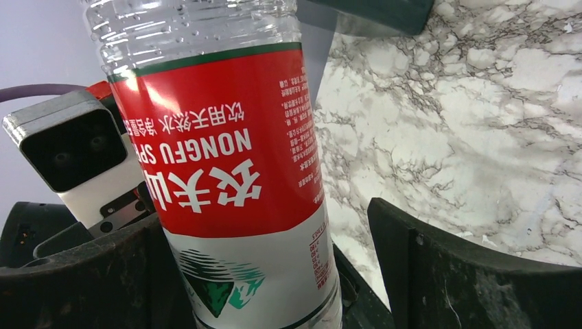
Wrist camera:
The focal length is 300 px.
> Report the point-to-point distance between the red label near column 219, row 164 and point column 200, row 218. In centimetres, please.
1.7 cm
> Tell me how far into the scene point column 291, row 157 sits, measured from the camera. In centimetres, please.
8.7 cm
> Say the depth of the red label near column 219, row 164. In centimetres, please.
7.8 cm
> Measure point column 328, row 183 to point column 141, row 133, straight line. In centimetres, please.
56.2 cm
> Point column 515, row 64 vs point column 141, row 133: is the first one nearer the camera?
nope
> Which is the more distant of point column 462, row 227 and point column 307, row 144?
point column 462, row 227
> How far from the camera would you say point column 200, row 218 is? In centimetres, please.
8.3 cm
